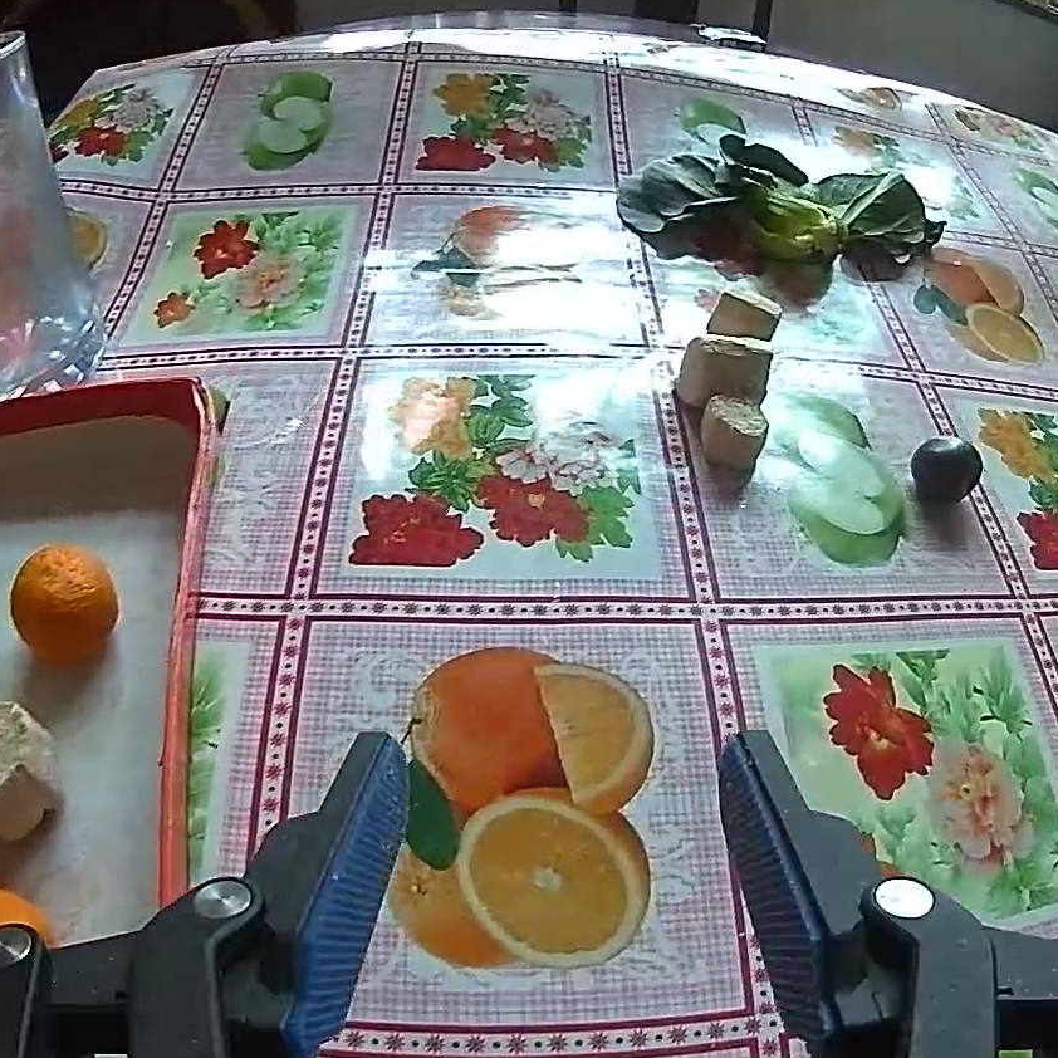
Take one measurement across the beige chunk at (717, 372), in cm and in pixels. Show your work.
Physical span ≈ 3.3 cm
Edge pixels: (679, 372), (768, 372)
Apparent span = 768 - 679 = 89 px
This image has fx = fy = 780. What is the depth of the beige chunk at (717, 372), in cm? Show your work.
Depth = focal length · physical span / apparent span = 780 · 3.3 / 89 = 28.9 cm
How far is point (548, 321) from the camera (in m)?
0.316
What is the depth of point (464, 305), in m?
0.319
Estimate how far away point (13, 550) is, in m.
0.222
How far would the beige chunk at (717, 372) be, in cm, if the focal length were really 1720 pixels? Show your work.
Depth = focal length · physical span / apparent span = 1720 · 3.3 / 89 = 63.8 cm
